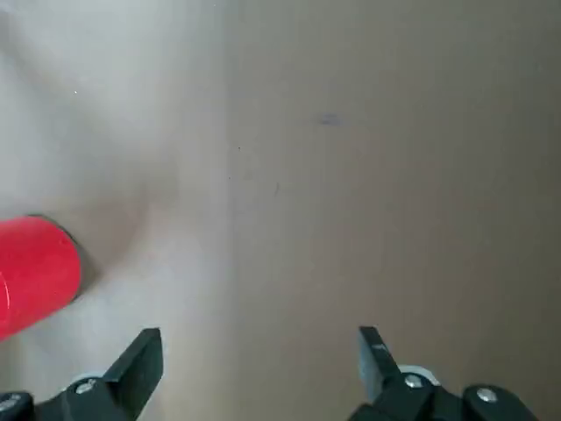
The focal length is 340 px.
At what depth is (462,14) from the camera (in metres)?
0.562

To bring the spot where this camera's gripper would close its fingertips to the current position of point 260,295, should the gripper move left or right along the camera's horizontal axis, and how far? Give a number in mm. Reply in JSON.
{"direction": "left", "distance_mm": 29}

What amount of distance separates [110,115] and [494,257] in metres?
0.723

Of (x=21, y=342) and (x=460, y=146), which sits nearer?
(x=460, y=146)

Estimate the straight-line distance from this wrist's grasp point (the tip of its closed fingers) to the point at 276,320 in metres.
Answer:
0.487

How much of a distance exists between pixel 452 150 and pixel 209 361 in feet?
1.907

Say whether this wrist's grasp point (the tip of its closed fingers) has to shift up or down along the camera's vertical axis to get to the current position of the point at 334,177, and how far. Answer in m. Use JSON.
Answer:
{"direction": "up", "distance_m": 0.114}

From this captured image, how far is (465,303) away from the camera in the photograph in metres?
0.612

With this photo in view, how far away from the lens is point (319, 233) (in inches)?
23.74

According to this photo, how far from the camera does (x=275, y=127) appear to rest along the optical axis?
1.919 ft

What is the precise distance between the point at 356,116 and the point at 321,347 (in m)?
0.421

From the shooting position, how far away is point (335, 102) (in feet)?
1.900

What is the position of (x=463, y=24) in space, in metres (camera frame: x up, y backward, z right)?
(0.314, -0.563, 0.304)

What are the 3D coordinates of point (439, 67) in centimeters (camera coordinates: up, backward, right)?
(24.5, -57.0, 26.7)

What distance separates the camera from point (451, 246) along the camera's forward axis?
0.602m

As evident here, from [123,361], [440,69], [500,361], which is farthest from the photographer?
[500,361]

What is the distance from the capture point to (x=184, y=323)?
2.048ft

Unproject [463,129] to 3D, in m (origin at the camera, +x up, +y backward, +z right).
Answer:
(0.142, -0.580, 0.312)

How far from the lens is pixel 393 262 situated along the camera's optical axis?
0.606 metres

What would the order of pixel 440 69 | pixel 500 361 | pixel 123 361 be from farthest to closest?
pixel 500 361, pixel 440 69, pixel 123 361

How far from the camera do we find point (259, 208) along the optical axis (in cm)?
60.0

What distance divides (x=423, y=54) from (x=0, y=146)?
0.753 metres

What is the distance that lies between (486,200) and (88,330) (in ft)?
2.501

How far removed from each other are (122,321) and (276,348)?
0.954 ft

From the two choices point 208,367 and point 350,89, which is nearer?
point 350,89

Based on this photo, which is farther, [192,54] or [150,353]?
[192,54]

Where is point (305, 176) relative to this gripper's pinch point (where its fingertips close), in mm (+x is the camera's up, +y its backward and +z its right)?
(116, -437, 50)
